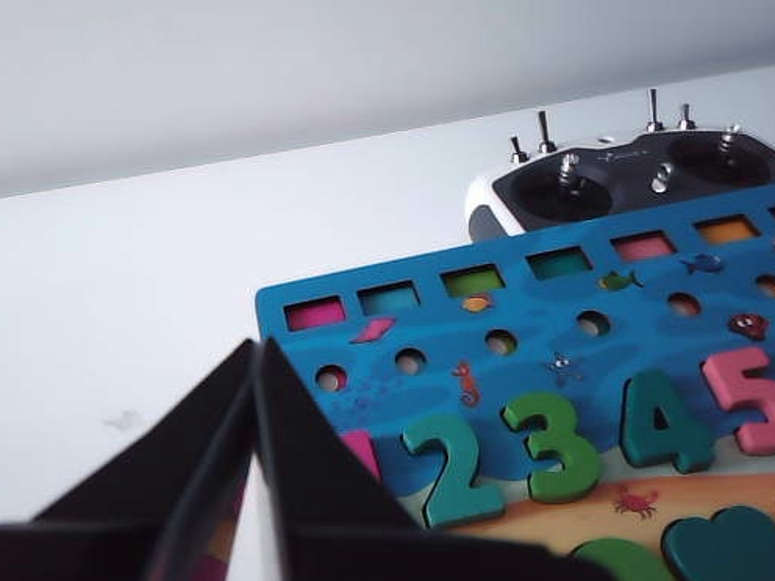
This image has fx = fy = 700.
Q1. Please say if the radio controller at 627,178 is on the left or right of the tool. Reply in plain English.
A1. Horizontally, the radio controller at 627,178 is offset from the gripper to the right.

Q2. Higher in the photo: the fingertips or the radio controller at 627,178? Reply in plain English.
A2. The radio controller at 627,178 is higher in the photo.

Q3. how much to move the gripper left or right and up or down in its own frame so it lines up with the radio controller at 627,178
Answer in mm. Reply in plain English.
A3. The in-plane displacement from the gripper axis to the radio controller at 627,178 amounts to 169 mm right and 52 mm down.

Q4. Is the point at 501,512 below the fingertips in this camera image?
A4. Yes.

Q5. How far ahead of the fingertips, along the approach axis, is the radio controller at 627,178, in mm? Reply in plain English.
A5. Projected onto the approach axis, the distance from the fingertips to the radio controller at 627,178 comes to 243 mm.

